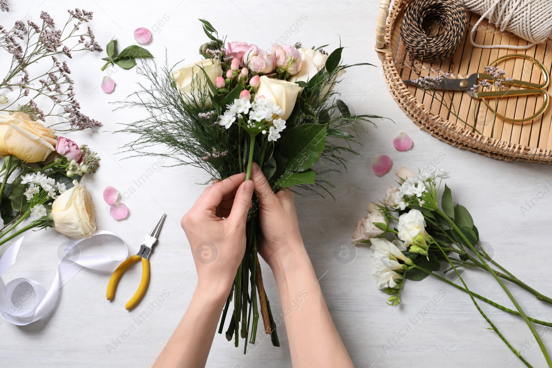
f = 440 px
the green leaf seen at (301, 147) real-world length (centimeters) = 8
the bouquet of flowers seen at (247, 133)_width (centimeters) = 32
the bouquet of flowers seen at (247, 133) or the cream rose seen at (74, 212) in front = bouquet of flowers
